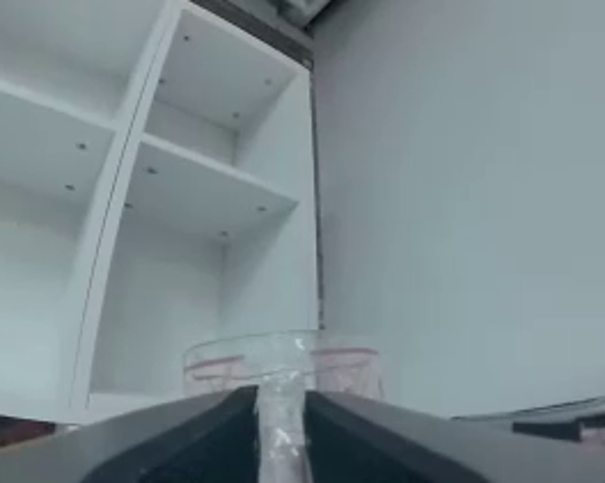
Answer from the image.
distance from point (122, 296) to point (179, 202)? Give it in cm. Roughly 19.3 cm
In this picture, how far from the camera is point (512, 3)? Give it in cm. Roughly 68.8 cm
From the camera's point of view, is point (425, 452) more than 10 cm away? No
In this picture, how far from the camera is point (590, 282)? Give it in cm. Roughly 50.1 cm
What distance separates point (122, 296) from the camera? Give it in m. Roughly 0.544 m
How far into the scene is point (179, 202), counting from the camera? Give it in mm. Roughly 534 mm
